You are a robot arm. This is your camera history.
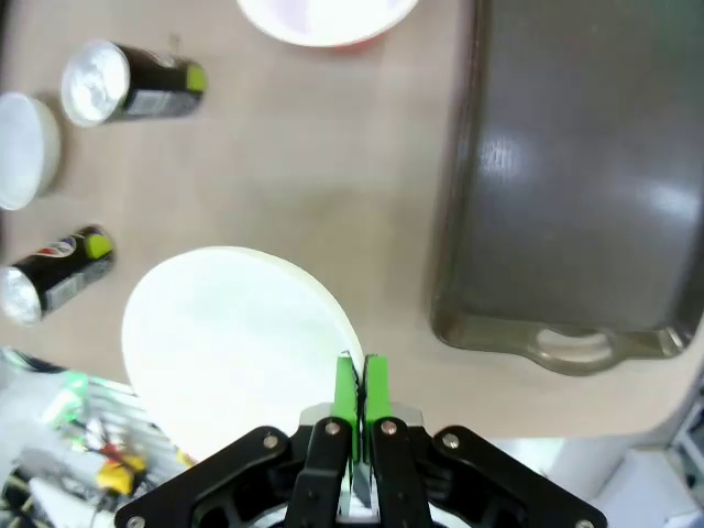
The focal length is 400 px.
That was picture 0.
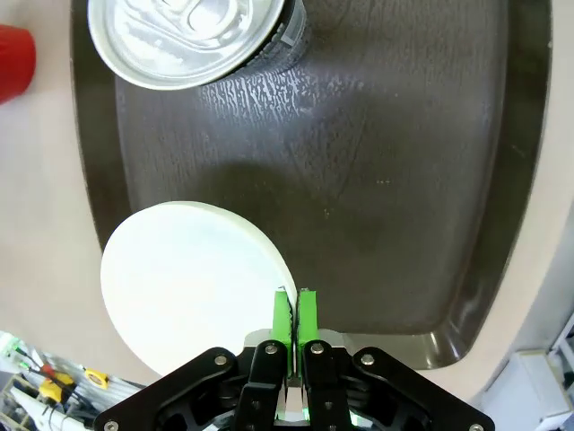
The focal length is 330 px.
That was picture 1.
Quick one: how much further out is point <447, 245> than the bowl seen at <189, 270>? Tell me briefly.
With the bowl seen at <189, 270> set to zero depth, point <447, 245> sits at 1.5 inches.

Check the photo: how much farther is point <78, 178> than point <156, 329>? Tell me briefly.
In this image, point <78, 178> is behind point <156, 329> by roughly 1.3 inches.

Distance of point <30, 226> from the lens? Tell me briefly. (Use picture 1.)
Point <30, 226> lies at roughly 9.8 inches from the camera.

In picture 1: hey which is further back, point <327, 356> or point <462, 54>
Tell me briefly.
Between point <327, 356> and point <462, 54>, the object deeper in the scene is point <462, 54>.

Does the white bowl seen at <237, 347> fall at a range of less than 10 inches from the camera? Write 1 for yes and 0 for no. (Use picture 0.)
1

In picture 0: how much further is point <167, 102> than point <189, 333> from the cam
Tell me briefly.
How much farther point <167, 102> is than point <189, 333> from the camera: 2.5 inches.

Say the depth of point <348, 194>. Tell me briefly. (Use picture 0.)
The distance between the lens and point <348, 194> is 12.0 inches.

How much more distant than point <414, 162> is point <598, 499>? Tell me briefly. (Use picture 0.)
The range offset of point <598, 499> beyond point <414, 162> is 52.4 inches.

